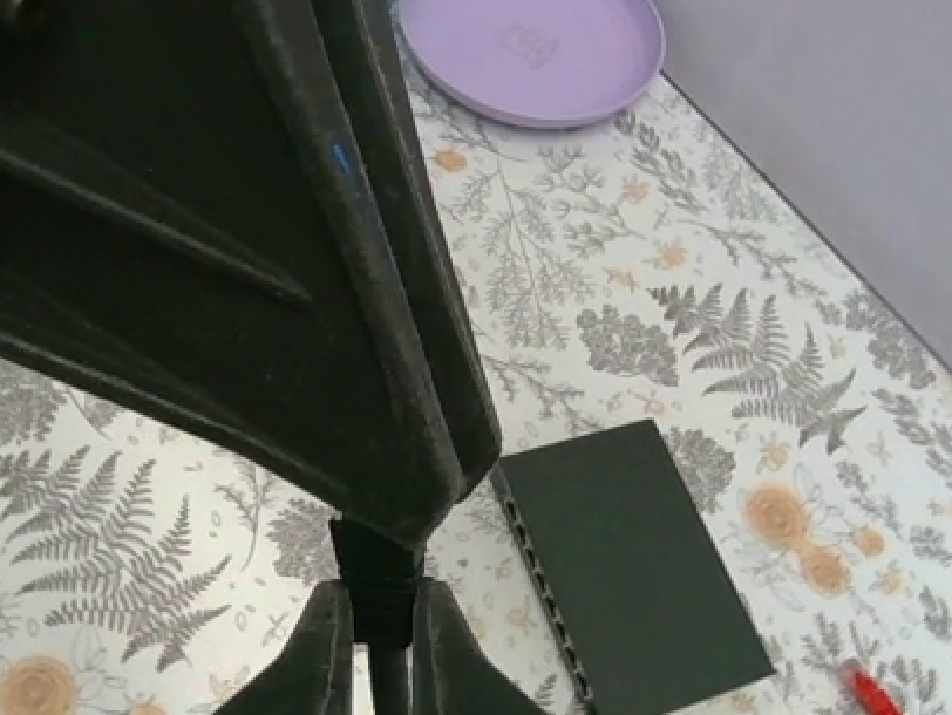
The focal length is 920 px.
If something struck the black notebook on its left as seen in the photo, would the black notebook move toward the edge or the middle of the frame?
The edge.
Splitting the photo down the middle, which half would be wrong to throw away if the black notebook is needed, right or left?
Right.
